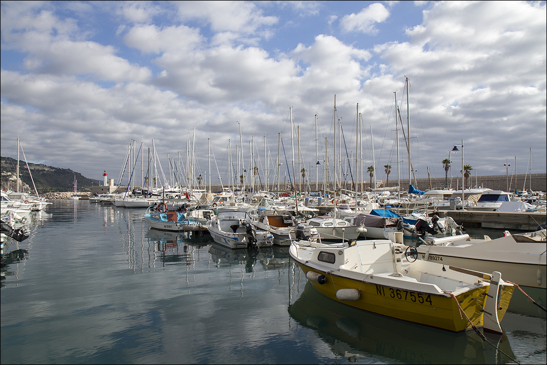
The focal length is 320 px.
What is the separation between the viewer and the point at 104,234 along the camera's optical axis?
27.4 metres

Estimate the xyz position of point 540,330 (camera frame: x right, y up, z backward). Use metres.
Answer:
(7.12, -3.94, -8.57)

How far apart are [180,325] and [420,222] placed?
19.0 m

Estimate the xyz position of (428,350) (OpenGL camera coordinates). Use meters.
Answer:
(3.61, -3.92, -7.50)

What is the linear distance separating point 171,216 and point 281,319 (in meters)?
21.6

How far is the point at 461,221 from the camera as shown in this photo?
1185 inches

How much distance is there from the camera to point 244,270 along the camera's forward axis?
15344 mm

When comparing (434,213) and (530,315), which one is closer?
(530,315)

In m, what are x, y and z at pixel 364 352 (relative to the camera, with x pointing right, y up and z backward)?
(2.15, -4.00, -7.56)

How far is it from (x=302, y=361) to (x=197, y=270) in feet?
29.6

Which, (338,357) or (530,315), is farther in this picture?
(530,315)

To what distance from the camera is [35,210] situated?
182ft

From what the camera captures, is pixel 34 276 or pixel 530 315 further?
pixel 34 276

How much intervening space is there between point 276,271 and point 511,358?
31.1ft

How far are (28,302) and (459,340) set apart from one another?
40.8 ft

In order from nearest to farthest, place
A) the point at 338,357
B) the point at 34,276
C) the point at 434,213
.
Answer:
the point at 338,357 < the point at 34,276 < the point at 434,213

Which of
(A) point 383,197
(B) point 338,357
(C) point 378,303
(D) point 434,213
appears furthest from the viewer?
(A) point 383,197

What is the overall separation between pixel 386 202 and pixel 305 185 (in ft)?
108

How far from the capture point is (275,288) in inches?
490

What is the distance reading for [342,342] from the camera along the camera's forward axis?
804 centimetres

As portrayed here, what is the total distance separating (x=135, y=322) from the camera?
882 cm

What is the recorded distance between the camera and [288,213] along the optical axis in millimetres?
32875

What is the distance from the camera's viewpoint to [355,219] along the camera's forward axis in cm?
2453
